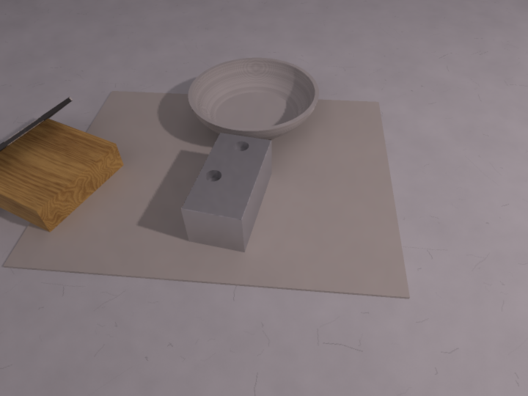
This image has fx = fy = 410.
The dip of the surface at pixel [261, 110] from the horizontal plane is 0°.
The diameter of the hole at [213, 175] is 0.6 inches.
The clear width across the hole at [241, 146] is 0.6 inches.
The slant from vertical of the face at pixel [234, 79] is 40°.
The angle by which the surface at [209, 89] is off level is 54°.
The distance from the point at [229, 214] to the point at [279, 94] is 9.3 inches.
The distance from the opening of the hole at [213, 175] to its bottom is 0.4 inches.
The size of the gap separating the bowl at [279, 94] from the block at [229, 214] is 0.5 inches.
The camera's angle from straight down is 43°.
